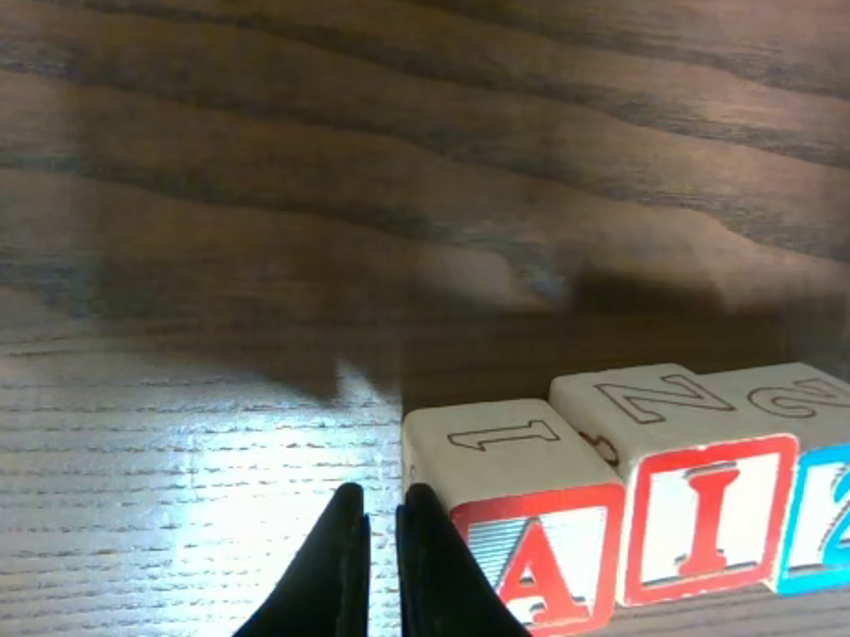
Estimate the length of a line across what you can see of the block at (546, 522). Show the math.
Real size ≈ 4.2 cm
Edge pixels: (454, 407), (612, 604)
Size in pixels = sqrt((612 - 454)^2 + (604 - 407)^2) = 253 px
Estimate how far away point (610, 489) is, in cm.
9.2
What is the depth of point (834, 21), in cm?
10.8
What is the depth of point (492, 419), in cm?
11.0
